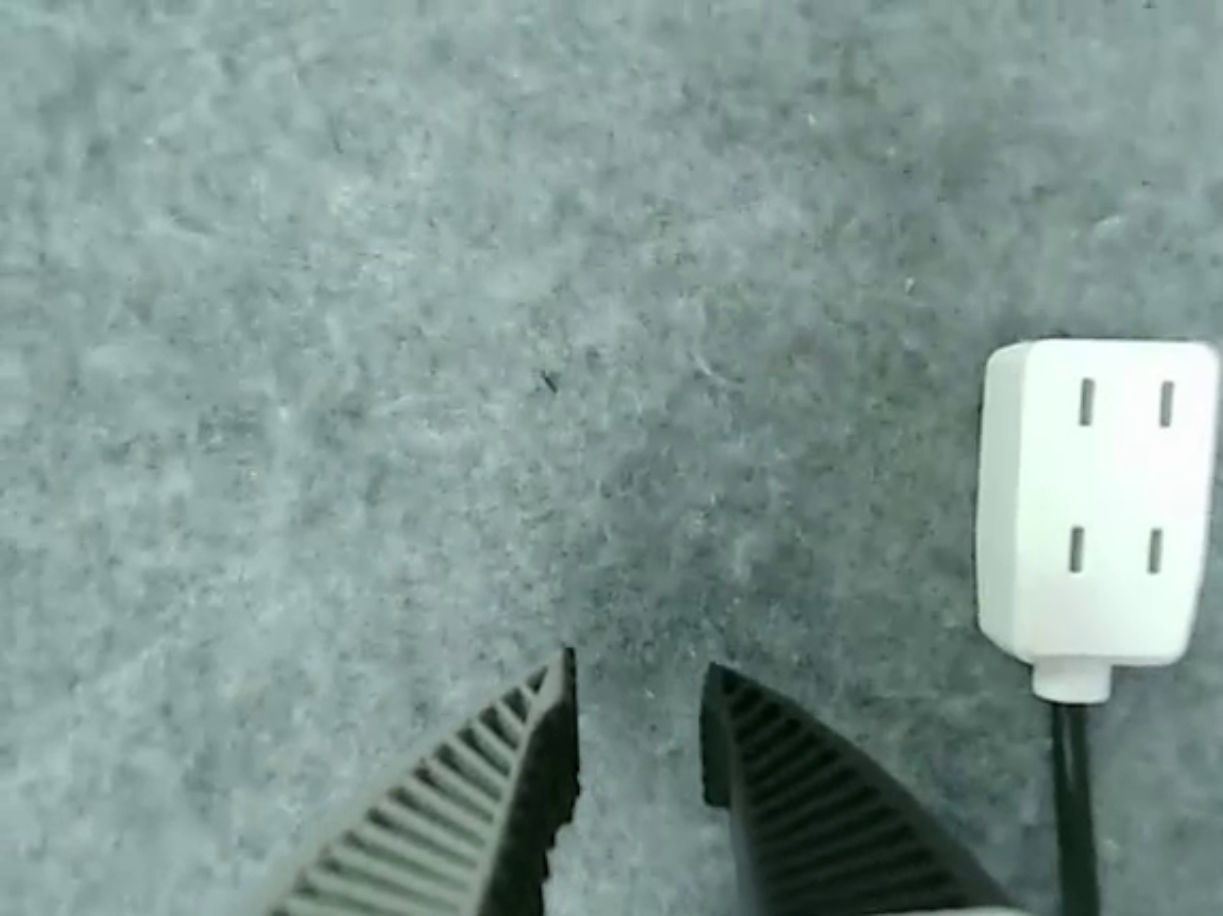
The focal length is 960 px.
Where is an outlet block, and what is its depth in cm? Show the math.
Pixel: (1100, 501)
Edges: (1085, 662), (1103, 339)
Apparent span = sqrt((1103 - 1085)^2 + (662 - 339)^2) = 324 px
True span ≈ 4.4 cm
Depth = focal length * true span / apparent span = 960 * 4.4 / 324 = 13.0 cm
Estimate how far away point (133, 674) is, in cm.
14.1
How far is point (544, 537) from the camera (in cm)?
14.6
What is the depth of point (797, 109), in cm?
15.3
